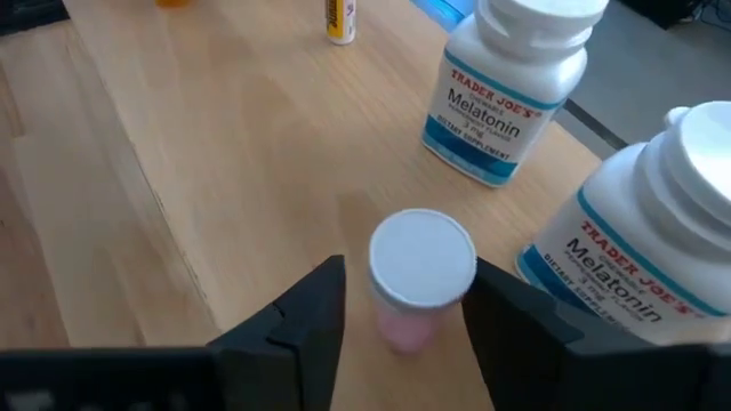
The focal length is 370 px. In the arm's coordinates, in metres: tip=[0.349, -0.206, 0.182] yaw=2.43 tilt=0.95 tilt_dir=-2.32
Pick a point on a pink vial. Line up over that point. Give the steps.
Pink vial: at (422, 274)
Going straight down, the gripper lands at: (408, 267)
Error right in the image ≈ 0.000 m
Error up in the image ≈ -0.009 m
Image right, in the arm's axes = (cos(yaw), sin(yaw)) = (cos(2.43), sin(2.43)) = (-0.757, 0.653)
Image up, in the arm's axes = (-sin(yaw), cos(yaw)) = (-0.653, -0.757)
Move = error right * image right + error up * image up = 0.000 * (-0.757, 0.653) + (-0.009) * (-0.653, -0.757) = (0.006, 0.007) m
Goal = tip + move = (0.349, -0.206) + (0.006, 0.007) = (0.355, -0.199) m
Length of the move = sqrt(0.006^2 + 0.007^2) = 0.009 m
Lined up to begin with (within 0.02 m)? 0.009 < 0.02, so yes
